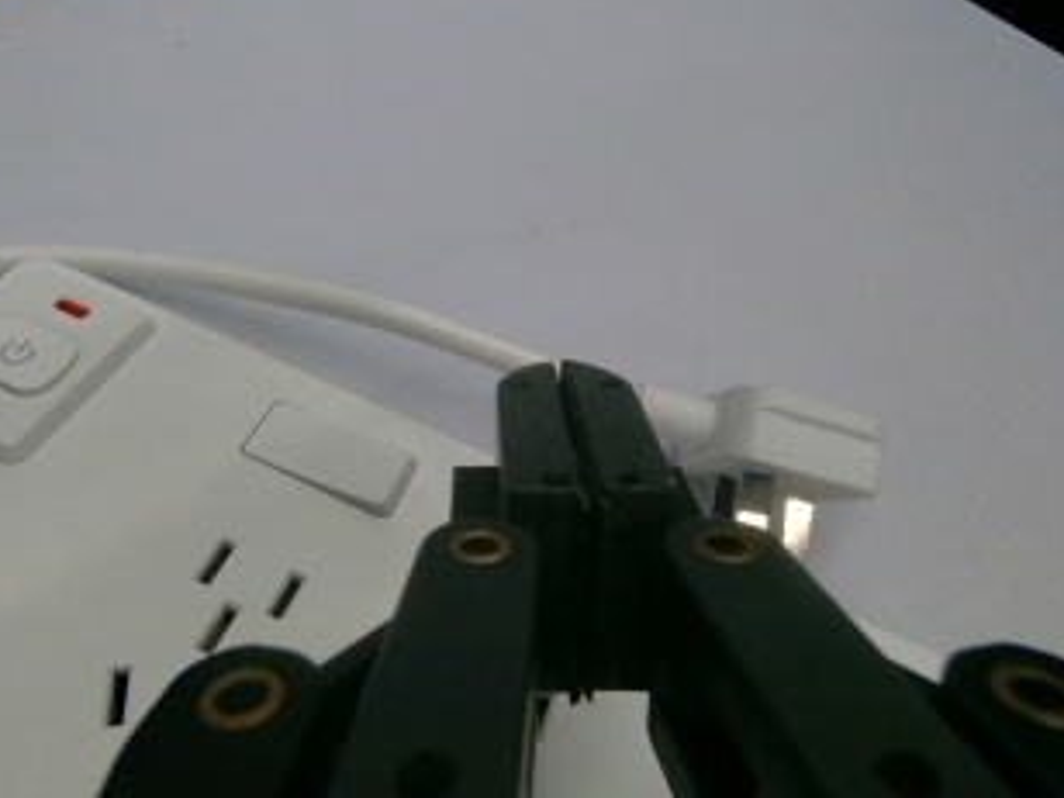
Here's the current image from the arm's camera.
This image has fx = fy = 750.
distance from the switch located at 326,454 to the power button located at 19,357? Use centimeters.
approx. 5.8 cm
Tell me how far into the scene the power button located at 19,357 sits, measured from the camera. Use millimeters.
approx. 134 mm
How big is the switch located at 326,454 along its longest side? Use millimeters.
approx. 30 mm
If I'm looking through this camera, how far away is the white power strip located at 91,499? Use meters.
approx. 0.123 m
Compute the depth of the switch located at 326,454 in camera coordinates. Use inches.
approx. 5.4 in
